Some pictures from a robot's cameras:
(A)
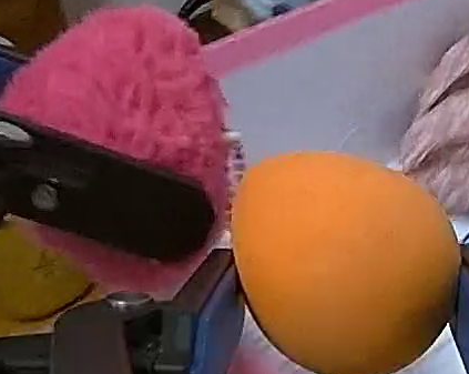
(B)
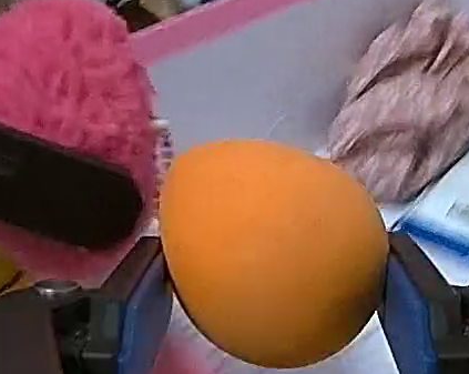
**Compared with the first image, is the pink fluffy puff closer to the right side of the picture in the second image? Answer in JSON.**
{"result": "no"}

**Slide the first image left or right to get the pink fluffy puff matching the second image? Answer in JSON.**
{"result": "left"}

